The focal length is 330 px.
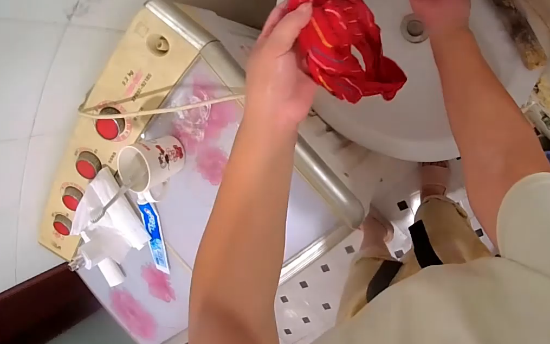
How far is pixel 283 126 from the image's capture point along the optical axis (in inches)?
11.51

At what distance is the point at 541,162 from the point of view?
0.265 metres

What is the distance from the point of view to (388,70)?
0.483m

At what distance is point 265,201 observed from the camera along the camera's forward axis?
0.298 m

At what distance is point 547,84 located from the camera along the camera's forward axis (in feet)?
1.779

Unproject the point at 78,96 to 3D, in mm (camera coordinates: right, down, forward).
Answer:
(-371, -124, 528)

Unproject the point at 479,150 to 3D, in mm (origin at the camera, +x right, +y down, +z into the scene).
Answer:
(205, -19, 291)

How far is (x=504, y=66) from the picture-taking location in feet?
1.357

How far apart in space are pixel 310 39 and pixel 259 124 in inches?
3.69

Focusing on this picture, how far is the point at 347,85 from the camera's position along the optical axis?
0.367 metres

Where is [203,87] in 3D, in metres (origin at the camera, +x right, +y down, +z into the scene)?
(-0.111, -0.123, 0.482)

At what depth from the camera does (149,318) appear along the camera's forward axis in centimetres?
71.4

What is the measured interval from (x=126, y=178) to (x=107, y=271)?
1.048 ft

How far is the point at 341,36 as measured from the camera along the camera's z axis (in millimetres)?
289
